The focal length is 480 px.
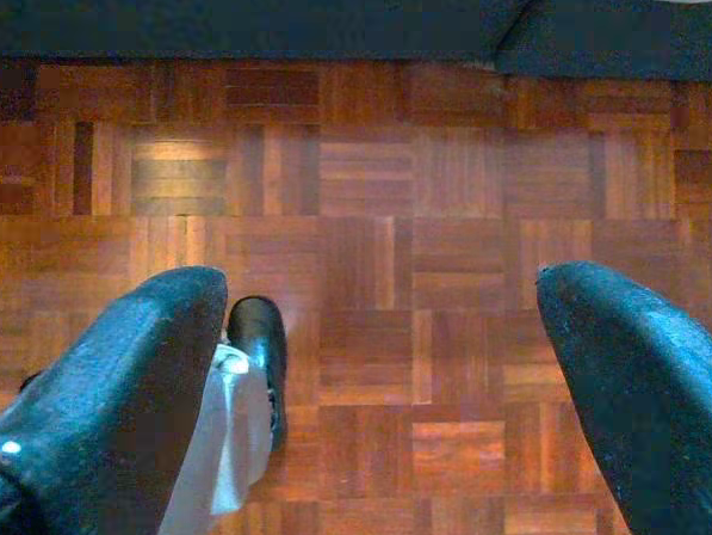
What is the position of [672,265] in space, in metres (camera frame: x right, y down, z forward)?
(0.469, -0.003, 0.703)

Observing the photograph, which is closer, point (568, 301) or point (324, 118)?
point (568, 301)

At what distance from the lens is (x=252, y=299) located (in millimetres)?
652

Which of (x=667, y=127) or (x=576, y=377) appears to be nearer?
(x=576, y=377)

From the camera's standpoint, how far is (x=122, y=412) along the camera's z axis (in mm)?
62

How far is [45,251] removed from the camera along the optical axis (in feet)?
2.144

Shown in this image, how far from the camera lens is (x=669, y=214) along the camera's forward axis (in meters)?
0.703

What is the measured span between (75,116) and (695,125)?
88.5 cm

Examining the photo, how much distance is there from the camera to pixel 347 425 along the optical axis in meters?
0.677

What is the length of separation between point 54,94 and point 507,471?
81.8cm

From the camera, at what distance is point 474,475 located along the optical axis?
27.18 inches

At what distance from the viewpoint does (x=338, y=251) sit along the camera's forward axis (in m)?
0.673

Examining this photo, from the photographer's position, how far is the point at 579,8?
0.500 metres

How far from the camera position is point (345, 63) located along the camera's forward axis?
664 mm

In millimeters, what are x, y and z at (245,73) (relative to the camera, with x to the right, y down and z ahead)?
(-153, -267, 658)

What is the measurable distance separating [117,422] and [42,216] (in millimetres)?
715

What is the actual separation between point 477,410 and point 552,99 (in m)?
0.460

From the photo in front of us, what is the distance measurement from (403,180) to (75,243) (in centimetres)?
45.6

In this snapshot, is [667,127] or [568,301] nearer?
[568,301]

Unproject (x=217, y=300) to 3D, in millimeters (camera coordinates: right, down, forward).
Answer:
(-29, 7, 101)

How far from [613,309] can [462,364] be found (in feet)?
2.083
